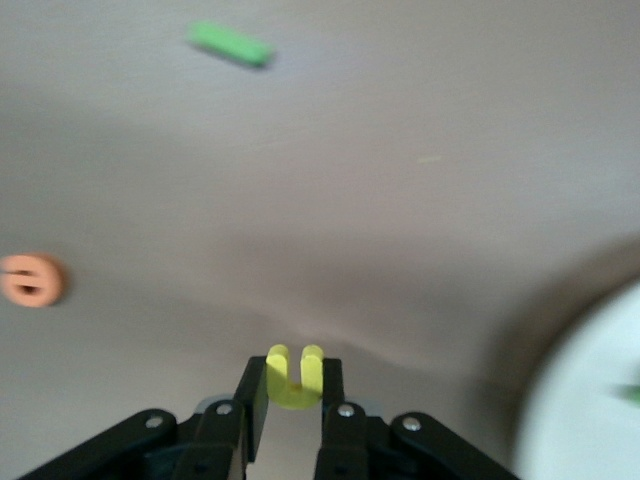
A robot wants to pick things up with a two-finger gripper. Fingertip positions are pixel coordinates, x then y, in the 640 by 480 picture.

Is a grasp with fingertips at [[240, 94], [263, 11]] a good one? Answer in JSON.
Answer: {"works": true}

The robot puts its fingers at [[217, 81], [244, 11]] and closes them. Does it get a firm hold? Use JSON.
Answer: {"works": true}

